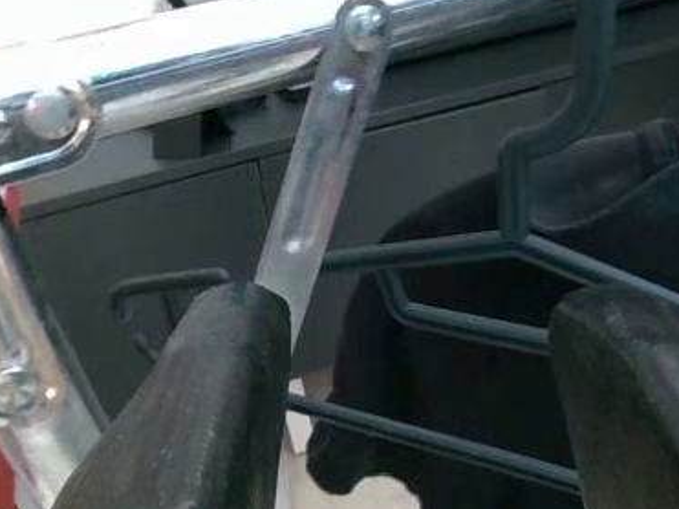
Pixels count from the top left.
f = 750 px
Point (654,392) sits 2.7 inches from the camera.
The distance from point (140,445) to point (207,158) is 30.3 inches.
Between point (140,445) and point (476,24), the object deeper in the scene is point (476,24).
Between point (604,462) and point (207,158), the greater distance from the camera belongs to point (207,158).
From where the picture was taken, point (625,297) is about 3.5 inches away.
